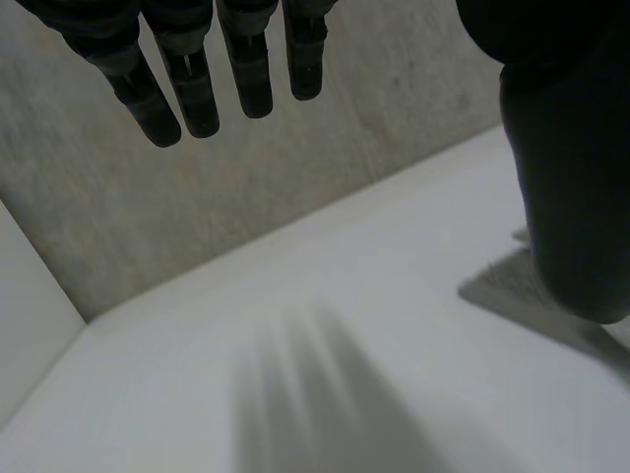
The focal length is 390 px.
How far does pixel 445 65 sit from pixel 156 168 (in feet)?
1.760

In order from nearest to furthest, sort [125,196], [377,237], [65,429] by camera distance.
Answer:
[65,429]
[377,237]
[125,196]

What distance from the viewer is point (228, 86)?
24.51 inches

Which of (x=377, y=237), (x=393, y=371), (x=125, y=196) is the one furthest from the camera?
(x=125, y=196)

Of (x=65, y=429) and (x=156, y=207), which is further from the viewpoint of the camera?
(x=156, y=207)

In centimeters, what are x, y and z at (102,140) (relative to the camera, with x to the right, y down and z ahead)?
(-33.4, -15.6, 60.1)

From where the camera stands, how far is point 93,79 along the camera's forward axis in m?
0.580

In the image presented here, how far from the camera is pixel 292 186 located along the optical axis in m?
0.681

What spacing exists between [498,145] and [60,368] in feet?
2.394

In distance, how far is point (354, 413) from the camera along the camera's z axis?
245 millimetres

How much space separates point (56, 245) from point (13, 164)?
0.449 ft

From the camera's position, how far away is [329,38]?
0.640 metres

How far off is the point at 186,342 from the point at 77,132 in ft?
1.279

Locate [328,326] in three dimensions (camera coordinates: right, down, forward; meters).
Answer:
(0.011, 0.080, 0.354)

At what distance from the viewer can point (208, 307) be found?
504mm

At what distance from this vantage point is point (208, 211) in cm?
65.9

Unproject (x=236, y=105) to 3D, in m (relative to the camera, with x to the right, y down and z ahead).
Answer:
(-0.130, -0.219, 0.632)

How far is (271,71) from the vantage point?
2.071ft

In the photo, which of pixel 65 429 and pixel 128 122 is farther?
pixel 128 122

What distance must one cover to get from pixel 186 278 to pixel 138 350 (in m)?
0.189

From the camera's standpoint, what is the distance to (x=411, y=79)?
0.685 metres

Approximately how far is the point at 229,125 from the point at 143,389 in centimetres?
42.5
